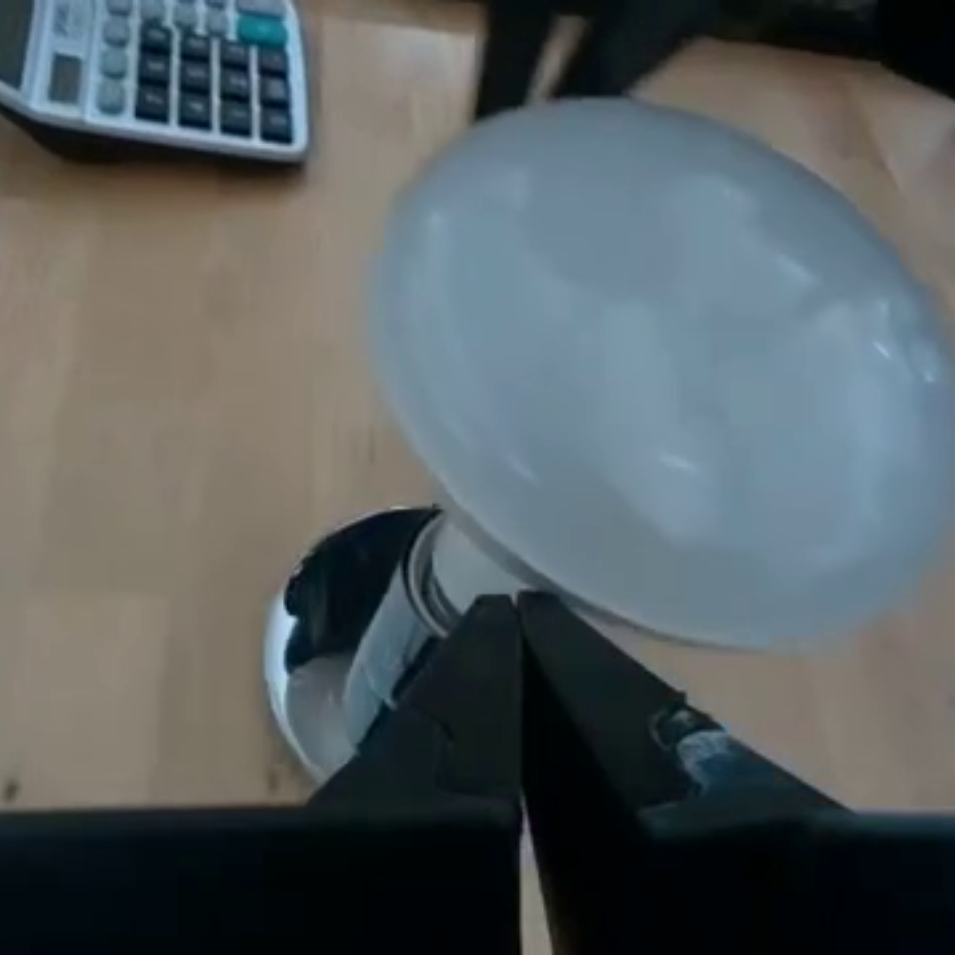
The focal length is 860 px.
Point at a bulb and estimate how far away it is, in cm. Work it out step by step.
Location: (672, 362)
Edge pixels: (420, 181), (924, 566)
Apparent size = √((924 − 420)² + (566 − 181)²) = 634 px
True size ≈ 8.7 cm
Depth = focal length × true size / apparent size = 860 × 8.7 / 634 = 11.8 cm
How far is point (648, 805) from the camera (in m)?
0.060
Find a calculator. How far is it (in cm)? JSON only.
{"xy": [123, 78], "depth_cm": 34.8}
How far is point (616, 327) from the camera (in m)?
0.115
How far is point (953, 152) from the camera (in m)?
0.477
